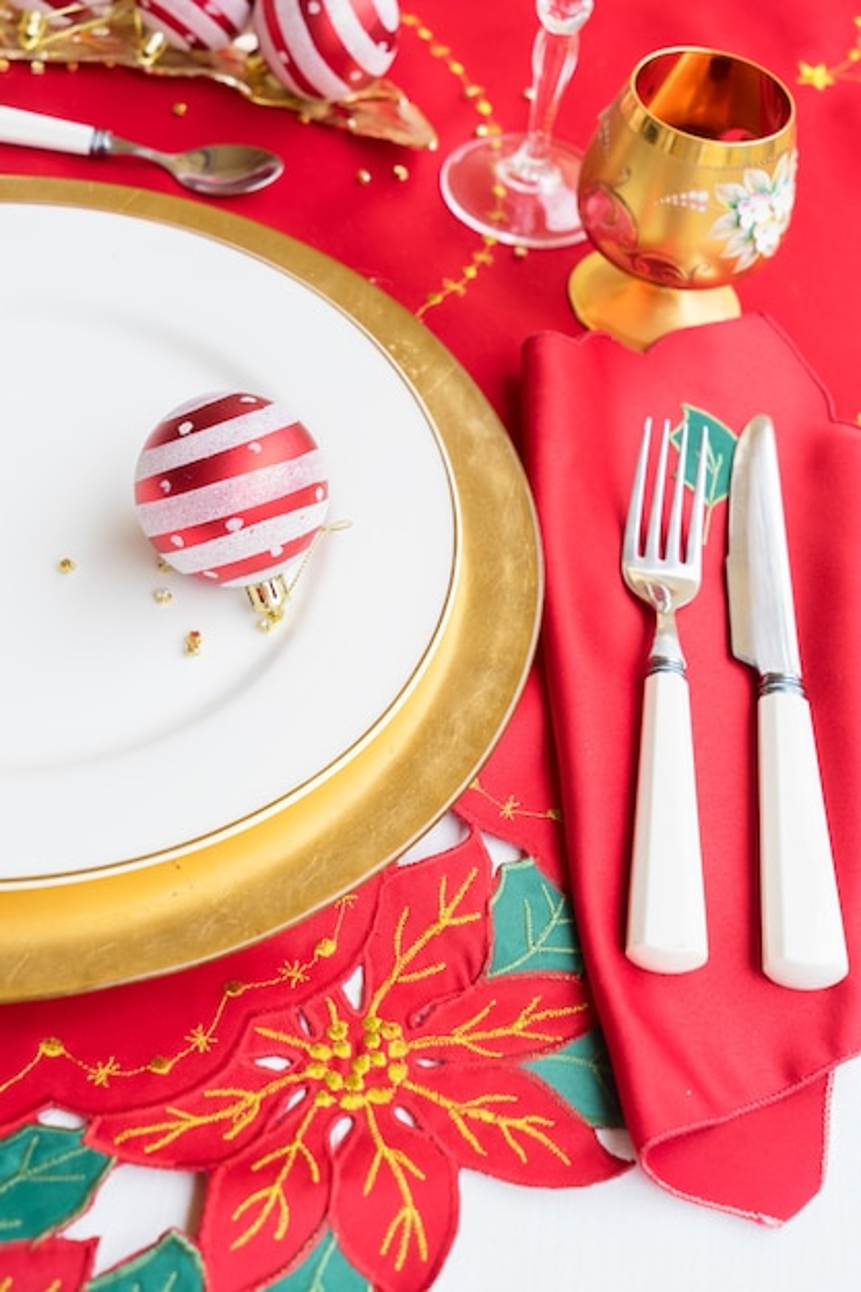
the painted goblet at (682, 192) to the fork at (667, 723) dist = 20 centimeters
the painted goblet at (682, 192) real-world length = 11 centimeters
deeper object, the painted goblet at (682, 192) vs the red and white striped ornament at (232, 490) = the painted goblet
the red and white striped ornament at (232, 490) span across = 6 centimeters
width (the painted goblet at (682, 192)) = 8 centimeters
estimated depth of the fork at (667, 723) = 65 centimeters
